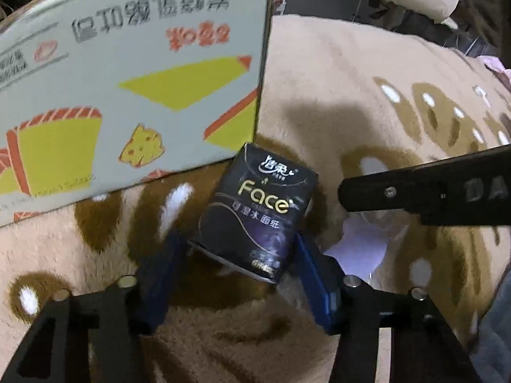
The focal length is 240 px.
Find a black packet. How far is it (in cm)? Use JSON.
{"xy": [248, 226], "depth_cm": 11.4}
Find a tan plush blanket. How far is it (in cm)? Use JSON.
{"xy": [355, 98], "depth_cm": 20.4}
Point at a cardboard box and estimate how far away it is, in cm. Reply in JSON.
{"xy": [127, 77], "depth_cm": 7.9}
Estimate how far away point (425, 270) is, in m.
0.118
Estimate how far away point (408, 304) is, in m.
0.059
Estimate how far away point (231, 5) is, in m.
0.072
